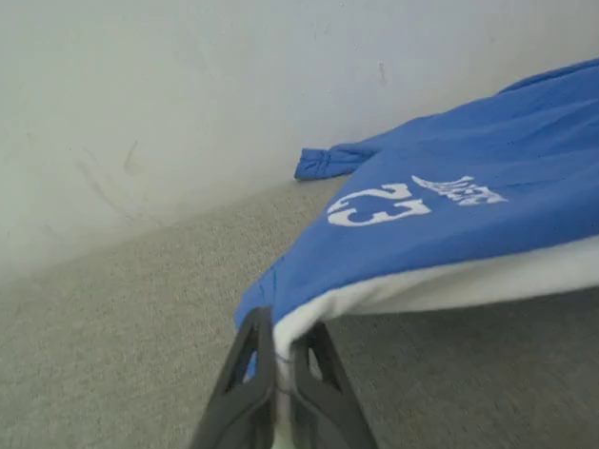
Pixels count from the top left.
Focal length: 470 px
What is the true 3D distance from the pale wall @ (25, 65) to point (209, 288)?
0.197 meters
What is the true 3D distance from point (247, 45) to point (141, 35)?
0.073 meters
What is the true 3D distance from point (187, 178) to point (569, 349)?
0.310 meters
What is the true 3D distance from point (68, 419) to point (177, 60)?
0.243 meters
